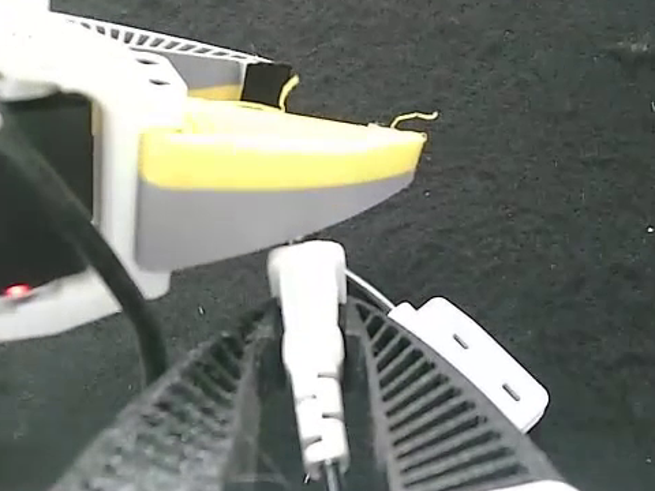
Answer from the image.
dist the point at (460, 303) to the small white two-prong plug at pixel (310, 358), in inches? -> Roughly 4.4 inches
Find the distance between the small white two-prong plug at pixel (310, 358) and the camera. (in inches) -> Roughly 4.6 inches
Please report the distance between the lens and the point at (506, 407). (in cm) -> Roughly 17.8 centimetres
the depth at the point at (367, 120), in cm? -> Roughly 26.0 centimetres
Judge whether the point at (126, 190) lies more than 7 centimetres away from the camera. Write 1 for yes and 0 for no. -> 1
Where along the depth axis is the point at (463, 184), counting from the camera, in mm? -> Roughly 240 millimetres
